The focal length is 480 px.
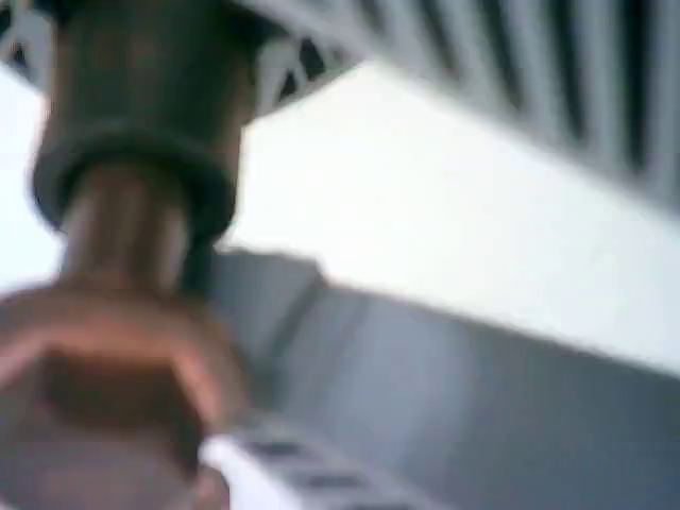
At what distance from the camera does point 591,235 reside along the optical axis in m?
0.332

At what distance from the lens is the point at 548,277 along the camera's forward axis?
0.301 m

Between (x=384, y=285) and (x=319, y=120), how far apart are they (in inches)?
5.66

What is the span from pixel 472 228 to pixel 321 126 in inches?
5.06

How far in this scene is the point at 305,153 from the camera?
324 millimetres

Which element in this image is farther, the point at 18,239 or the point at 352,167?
the point at 352,167

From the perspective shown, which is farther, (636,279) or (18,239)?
(636,279)

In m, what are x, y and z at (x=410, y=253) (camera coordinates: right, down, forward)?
(0.036, -0.001, 0.289)

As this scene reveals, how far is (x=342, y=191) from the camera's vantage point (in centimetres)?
30.9

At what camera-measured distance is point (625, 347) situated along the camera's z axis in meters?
0.280

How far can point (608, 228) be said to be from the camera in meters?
0.339

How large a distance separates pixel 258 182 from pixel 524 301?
0.579 feet

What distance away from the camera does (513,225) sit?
0.323 m

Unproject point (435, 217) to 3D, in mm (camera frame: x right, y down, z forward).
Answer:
(55, -25, 313)

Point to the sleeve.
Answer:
(139,106)

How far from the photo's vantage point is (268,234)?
0.274 m
